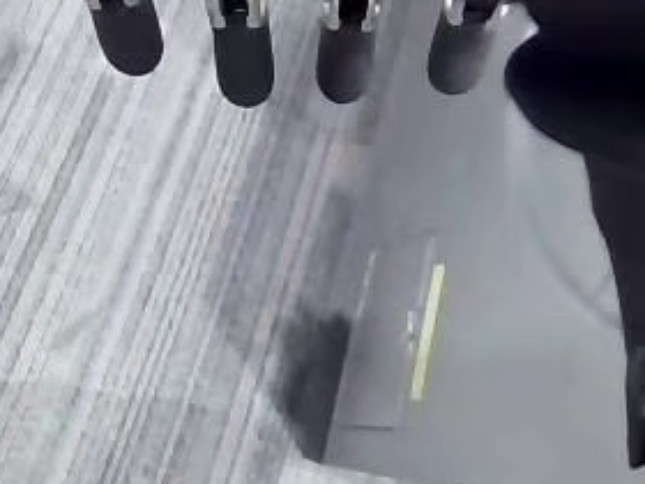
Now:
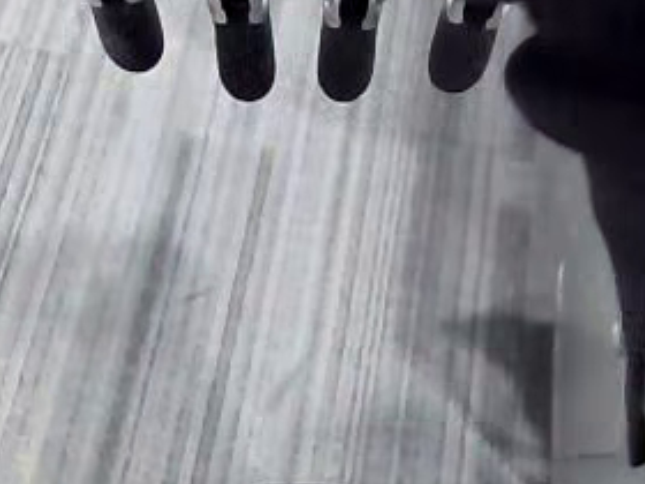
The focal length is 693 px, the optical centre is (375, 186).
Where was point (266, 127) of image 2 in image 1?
hidden
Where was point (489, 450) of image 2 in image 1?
[274, 416]
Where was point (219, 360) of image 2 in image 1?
[10, 286]
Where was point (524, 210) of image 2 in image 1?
[350, 194]
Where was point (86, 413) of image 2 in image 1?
out of view
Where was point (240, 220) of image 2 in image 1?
[63, 143]
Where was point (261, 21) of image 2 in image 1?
on the gripper
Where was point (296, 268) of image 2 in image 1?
[114, 205]
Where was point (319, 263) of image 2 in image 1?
[140, 205]
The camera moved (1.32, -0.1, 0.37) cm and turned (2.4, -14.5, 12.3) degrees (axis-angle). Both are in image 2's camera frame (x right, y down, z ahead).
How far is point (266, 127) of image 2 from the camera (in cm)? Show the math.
In image 1: hidden, so can't triangulate
Depth ≈ 61.5 cm
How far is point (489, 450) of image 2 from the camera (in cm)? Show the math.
In image 1: (274, 416)
Lens distortion: small
Without the rotation = (274, 416) rotated by (-2.4, 14.5, -12.3) degrees = (505, 447)
Disparity in x = 505 - 489 = 16 px
Pixels from centre = 505 - 375 = 130 px
Depth = (focal length · move right - pixels from centre · move ahead) / disparity = (693 · 1.32 - 130 · 0.37) / 16 = (914.76 - 48.1) / 16 = 866.66 / 16 = 54.2 cm
